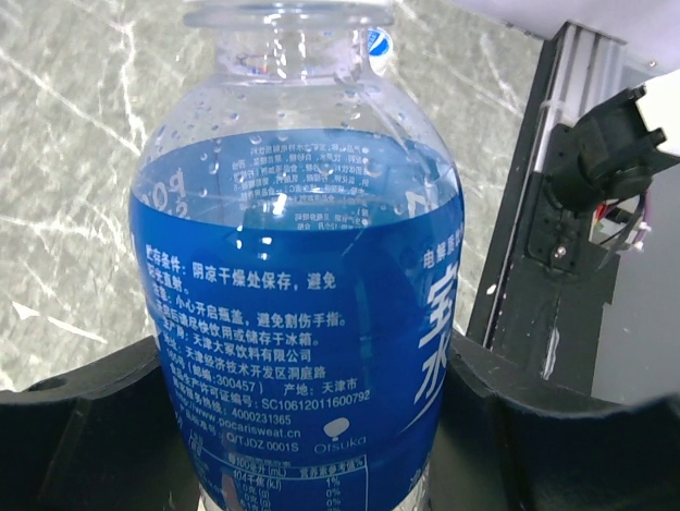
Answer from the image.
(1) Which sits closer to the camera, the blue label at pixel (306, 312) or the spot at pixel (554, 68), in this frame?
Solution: blue label at pixel (306, 312)
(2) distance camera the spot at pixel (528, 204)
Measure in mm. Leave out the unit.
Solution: 509
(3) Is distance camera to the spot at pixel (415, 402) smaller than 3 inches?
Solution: yes
